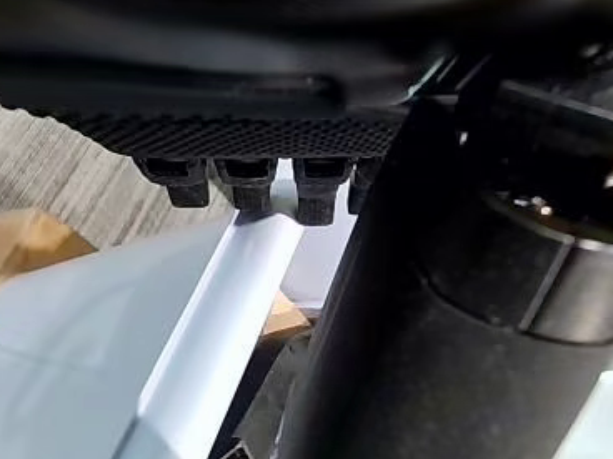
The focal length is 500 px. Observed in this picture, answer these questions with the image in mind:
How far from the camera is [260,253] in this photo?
7.68 inches

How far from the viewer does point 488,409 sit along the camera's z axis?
2.61 inches

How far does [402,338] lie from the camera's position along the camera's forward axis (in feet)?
0.219

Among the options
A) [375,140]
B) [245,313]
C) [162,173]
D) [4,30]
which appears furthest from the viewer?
[245,313]

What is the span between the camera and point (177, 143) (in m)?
0.085

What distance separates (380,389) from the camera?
70 mm

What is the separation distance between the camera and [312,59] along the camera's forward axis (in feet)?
0.198

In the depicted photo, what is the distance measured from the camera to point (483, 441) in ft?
0.224

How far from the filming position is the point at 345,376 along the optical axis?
74 mm

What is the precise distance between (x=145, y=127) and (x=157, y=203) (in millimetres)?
657

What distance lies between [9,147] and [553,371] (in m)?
0.625

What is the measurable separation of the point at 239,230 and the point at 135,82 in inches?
5.62

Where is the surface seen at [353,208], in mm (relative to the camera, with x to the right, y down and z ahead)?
(12, -5, 131)

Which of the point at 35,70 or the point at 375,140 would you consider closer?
the point at 35,70

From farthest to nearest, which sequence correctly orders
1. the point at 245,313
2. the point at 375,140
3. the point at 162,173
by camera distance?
the point at 245,313 → the point at 162,173 → the point at 375,140

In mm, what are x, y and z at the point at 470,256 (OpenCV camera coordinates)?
(20, 3, 61)

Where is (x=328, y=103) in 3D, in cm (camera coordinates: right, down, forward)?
(0.3, -1.6, 6.8)

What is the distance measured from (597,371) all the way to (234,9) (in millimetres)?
62

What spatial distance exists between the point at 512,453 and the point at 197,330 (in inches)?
5.26

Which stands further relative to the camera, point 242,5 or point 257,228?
point 257,228

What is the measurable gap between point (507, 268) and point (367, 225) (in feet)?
0.064

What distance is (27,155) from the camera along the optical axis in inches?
22.69

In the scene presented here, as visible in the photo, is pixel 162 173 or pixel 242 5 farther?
pixel 162 173
